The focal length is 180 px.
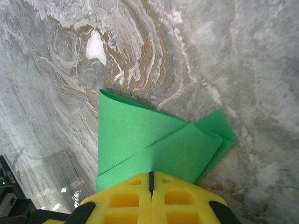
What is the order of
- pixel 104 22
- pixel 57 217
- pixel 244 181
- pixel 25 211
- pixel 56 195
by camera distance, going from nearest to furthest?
1. pixel 244 181
2. pixel 104 22
3. pixel 57 217
4. pixel 25 211
5. pixel 56 195

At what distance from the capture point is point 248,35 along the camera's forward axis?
5.6 cm

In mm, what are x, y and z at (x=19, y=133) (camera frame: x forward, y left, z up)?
(283, 205, -33)

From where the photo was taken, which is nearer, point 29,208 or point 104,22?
point 104,22

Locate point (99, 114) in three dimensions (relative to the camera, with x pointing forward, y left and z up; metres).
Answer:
(0.114, 0.031, -0.001)

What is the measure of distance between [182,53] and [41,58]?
14.9 cm

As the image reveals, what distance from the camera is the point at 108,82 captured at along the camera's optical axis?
4.21 inches

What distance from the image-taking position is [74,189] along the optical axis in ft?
0.577

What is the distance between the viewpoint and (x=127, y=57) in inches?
3.64

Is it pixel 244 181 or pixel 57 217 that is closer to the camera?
pixel 244 181

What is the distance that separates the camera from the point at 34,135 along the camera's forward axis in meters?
0.230

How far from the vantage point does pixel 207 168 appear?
0.243 feet

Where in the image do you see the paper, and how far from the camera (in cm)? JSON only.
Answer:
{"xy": [140, 135], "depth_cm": 9.4}

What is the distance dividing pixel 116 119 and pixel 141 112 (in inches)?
0.77

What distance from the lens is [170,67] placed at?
0.077 m

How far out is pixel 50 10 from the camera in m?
0.137

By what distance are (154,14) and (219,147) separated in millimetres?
61

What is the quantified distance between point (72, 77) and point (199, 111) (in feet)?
0.336
